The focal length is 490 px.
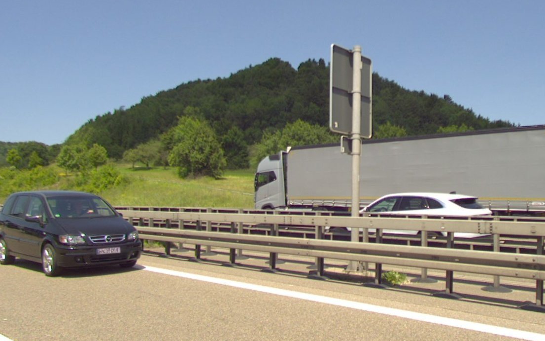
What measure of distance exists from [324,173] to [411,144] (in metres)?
5.04

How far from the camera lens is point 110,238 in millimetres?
10437

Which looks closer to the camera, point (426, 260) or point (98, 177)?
point (426, 260)

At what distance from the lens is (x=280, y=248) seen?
30.7 feet

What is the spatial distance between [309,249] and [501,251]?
10.8 ft

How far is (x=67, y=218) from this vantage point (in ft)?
38.8

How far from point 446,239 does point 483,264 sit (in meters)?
2.51

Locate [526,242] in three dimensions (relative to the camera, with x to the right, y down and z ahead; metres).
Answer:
(4.26, 1.17, 7.84)

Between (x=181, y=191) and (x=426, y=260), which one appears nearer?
(x=426, y=260)

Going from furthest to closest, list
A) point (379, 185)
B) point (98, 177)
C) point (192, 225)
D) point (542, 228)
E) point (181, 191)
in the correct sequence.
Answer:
point (98, 177) > point (181, 191) > point (379, 185) > point (192, 225) > point (542, 228)

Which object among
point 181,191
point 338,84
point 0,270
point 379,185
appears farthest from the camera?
point 181,191

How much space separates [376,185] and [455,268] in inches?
597

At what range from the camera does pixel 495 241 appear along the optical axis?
820 cm

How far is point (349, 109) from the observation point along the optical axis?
935cm

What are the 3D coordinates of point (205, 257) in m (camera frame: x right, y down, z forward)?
(-1.72, 2.22, 13.08)

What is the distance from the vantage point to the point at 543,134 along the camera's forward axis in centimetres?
1647

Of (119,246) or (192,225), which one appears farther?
(192,225)

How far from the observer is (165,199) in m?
55.4

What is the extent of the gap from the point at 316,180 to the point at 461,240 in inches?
651

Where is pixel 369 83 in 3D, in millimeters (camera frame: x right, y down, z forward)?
(1961, -1701, 9816)

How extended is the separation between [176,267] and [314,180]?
1524 cm

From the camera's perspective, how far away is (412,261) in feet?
23.6

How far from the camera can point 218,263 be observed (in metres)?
11.6
